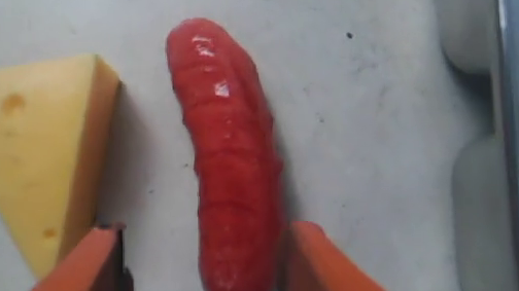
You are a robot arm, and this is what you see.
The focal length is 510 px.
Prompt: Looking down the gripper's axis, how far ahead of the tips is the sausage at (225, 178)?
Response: About 3.6 cm

